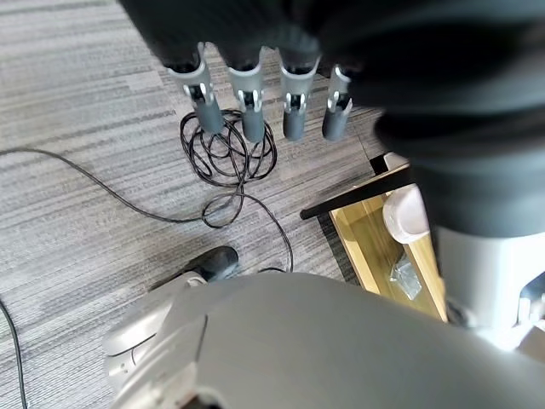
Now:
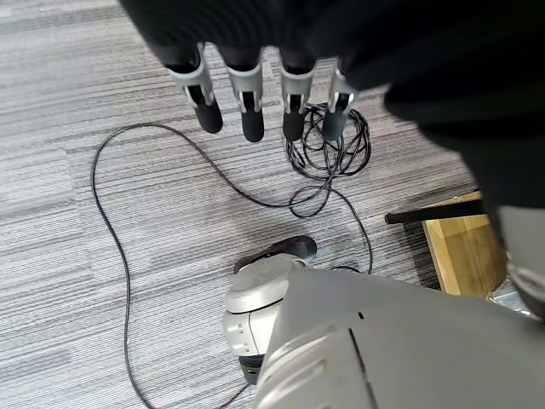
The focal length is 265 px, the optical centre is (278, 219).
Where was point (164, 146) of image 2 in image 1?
[39, 172]
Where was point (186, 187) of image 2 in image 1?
[74, 216]
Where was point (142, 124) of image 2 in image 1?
[7, 151]
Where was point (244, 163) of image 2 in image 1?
[143, 179]
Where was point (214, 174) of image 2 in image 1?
[106, 196]
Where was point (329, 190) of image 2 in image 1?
[242, 196]
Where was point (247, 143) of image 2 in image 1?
[143, 158]
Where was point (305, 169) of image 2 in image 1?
[213, 178]
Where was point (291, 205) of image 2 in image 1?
[204, 217]
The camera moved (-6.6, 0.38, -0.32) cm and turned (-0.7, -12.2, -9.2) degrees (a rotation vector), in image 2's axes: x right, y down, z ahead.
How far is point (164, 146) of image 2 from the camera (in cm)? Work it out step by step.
In image 1: (39, 172)
Lens distortion: small
With the camera's turn undone = (39, 172) rotated by (0.7, 12.2, 9.2) degrees = (134, 147)
Parallax in x = 134 − 164 = -30 px
Pixels from centre = 134 − 278 = -144 px
Depth = (focal length × move right − pixels from centre × move ahead) ÷ parallax = (265 × (-6.6) − (-144) × (-0.32)) ÷ (-30) = (-1749 − 46.08) ÷ (-30) = -1795.08 ÷ (-30) = 59.8 cm
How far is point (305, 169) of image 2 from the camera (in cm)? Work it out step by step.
In image 1: (213, 178)
Lens distortion: small
With the camera's turn undone = (213, 178) rotated by (0.7, 12.2, 9.2) degrees = (278, 171)
Parallax in x = 278 − 305 = -27 px
Pixels from centre = 278 − 278 = 0 px
Depth = (focal length × move right − pixels from centre × move ahead) ÷ parallax = (265 × (-6.6) − 0 × (-0.32)) ÷ (-27) = (-1749 − 0) ÷ (-27) = -1749 ÷ (-27) = 64.8 cm
